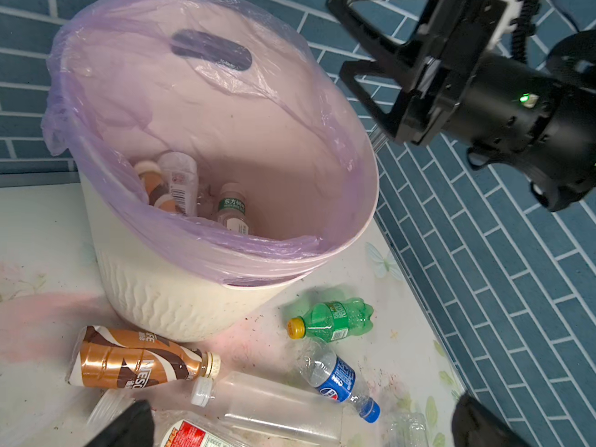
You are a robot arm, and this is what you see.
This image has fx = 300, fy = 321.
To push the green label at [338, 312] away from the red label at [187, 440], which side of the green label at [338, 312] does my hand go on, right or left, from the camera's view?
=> left
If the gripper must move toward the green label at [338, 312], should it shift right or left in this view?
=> right
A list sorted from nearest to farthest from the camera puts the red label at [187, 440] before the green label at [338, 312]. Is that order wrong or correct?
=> correct
